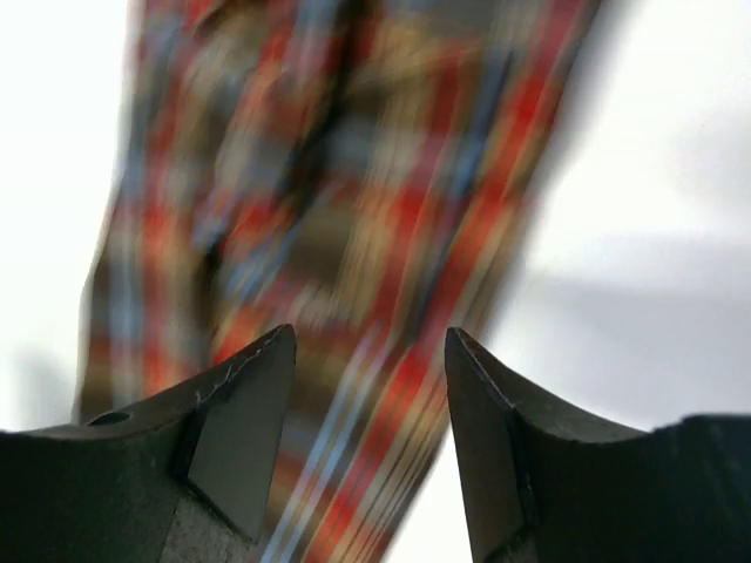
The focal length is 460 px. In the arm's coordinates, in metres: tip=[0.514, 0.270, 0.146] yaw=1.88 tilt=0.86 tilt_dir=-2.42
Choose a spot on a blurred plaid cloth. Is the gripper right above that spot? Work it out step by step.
Blurred plaid cloth: pixel (352, 211)
Spot straight below the gripper: (465, 294)
Error right in the image ≈ -0.063 m
Error up in the image ≈ 0.045 m
Image right, in the arm's axes = (cos(yaw), sin(yaw)) = (cos(1.88), sin(1.88)) = (-0.304, 0.953)
Image up, in the arm's axes = (-sin(yaw), cos(yaw)) = (-0.953, -0.304)
Move = error right × image right + error up × image up = -0.063 × (-0.304, 0.953) + 0.045 × (-0.953, -0.304) = (-0.024, -0.074) m
Target = tip + move = (0.514, 0.270) + (-0.024, -0.074) = (0.490, 0.196) m
Length of the move = √((-0.024)² + (-0.074)²) = 0.078 m
Lined up (within 0.02 m)? 0.078 ≥ 0.02, so no
